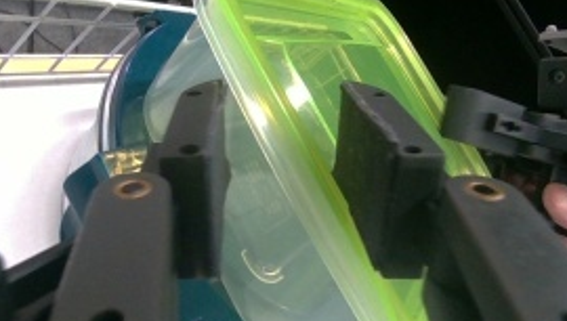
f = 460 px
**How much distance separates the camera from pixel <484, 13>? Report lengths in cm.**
Approx. 103.6 cm.

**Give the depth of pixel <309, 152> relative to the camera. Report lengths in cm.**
Approx. 12.0 cm.

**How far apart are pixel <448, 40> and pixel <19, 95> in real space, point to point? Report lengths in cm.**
Approx. 106.2 cm.

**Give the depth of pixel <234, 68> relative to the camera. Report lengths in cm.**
Approx. 12.4 cm.

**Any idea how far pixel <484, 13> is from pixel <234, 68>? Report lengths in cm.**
Approx. 106.8 cm.

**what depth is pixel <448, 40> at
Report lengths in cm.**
Approx. 108.4 cm.

